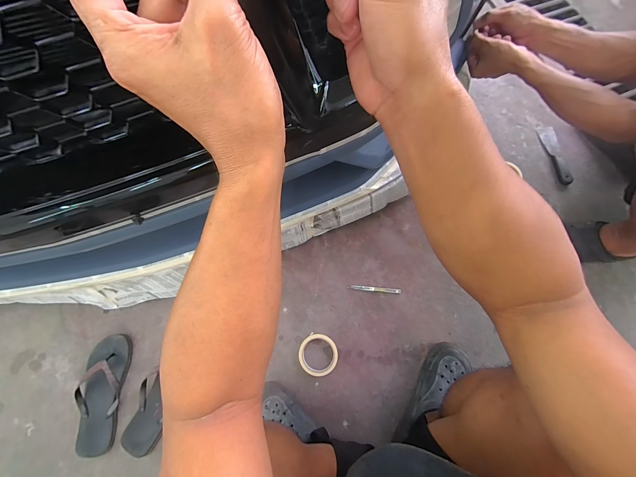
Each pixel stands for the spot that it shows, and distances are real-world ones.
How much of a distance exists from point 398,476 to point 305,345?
40.0 cm

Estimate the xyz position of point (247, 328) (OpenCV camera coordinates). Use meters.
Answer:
(-0.053, 0.068, 0.203)

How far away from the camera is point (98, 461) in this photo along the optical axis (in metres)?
0.633

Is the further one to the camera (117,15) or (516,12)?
(516,12)

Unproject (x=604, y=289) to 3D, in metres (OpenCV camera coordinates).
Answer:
(0.773, 0.139, 0.727)

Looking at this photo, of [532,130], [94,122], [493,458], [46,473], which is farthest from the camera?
[532,130]

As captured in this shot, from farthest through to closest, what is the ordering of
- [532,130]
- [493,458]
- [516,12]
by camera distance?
[532,130]
[516,12]
[493,458]

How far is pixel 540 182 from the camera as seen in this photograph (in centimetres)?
80.9

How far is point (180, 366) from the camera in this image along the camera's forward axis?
0.196 metres

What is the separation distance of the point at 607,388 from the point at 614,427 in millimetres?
22

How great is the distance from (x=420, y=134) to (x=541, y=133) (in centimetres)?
94.9

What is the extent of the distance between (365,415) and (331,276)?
34.1 cm

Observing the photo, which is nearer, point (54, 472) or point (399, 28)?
point (399, 28)

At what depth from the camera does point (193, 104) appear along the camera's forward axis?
141 millimetres

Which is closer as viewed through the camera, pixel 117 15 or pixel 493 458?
pixel 117 15

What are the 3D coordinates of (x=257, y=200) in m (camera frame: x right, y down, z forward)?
(-0.039, -0.025, 0.173)

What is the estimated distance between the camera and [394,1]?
144mm

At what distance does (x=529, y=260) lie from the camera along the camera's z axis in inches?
8.47

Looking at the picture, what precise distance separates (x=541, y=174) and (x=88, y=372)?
4.413 feet

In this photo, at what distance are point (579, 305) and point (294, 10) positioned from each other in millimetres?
349

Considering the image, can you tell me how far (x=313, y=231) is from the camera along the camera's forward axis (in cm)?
68.9

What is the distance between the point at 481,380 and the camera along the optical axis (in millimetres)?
392

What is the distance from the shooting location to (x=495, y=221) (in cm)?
20.7
